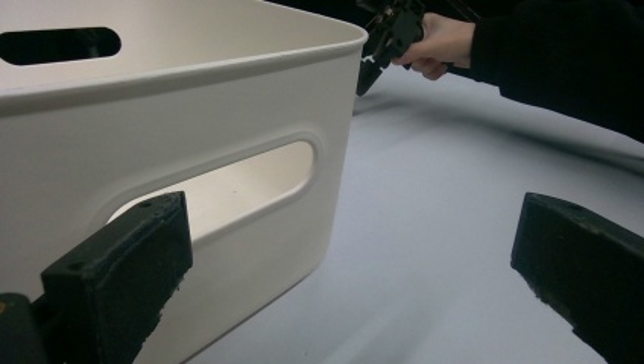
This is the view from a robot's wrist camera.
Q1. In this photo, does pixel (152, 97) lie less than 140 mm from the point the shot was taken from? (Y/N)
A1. Y.

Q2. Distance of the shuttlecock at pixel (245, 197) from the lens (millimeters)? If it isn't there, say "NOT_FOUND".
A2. NOT_FOUND

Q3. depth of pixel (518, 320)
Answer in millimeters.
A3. Estimated at 203 mm.

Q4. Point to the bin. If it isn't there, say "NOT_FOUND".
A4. (189, 152)

